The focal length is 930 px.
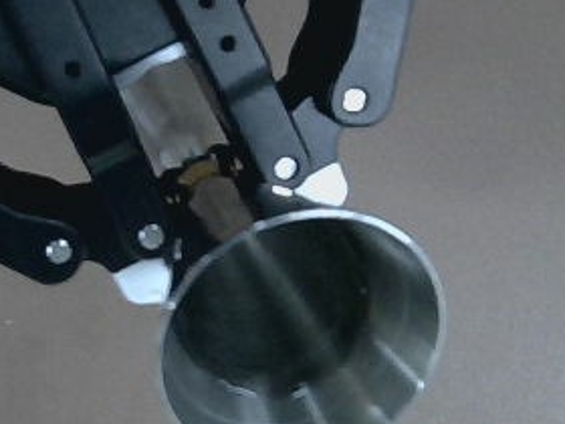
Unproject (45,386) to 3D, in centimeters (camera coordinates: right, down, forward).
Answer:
(-9.6, 7.1, 36.8)

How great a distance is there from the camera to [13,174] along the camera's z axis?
190mm

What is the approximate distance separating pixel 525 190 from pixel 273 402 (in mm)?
251

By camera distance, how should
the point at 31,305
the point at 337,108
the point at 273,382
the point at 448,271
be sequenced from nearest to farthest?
the point at 273,382
the point at 337,108
the point at 31,305
the point at 448,271

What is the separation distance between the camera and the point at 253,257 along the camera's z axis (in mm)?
166

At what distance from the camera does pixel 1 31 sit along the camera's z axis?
0.165m

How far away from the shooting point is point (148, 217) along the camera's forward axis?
0.185 metres

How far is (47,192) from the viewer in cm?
19.0

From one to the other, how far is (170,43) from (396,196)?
0.717 feet

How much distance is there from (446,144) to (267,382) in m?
0.233

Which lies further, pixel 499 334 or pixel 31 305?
pixel 499 334

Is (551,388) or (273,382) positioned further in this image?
(551,388)

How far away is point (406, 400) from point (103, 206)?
0.228 feet

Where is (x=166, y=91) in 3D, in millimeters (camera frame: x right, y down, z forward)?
(-25, -26, 200)

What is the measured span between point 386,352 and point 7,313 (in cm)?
23.5

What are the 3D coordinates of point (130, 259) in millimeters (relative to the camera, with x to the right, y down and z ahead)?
(-31, 10, 191)

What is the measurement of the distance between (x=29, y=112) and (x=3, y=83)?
186 millimetres

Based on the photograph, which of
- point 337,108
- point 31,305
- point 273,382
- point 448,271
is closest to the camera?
point 273,382

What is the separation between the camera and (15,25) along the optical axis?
163mm

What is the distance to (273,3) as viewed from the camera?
1.189ft

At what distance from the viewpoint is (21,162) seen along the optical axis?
1.159ft

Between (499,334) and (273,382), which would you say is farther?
(499,334)

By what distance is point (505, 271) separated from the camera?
1.299 feet
